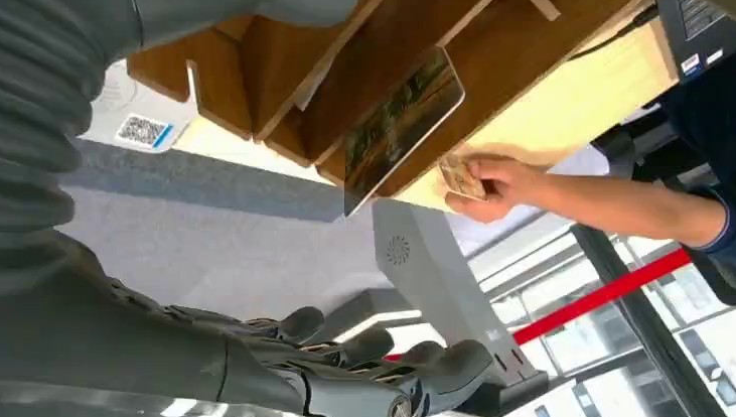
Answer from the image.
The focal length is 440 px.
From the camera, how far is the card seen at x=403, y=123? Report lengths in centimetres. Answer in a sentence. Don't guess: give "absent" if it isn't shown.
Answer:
I'd say 13.6 centimeters.
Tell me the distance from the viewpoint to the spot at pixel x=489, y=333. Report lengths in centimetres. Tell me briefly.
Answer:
Somewhere near 119.0 centimeters.
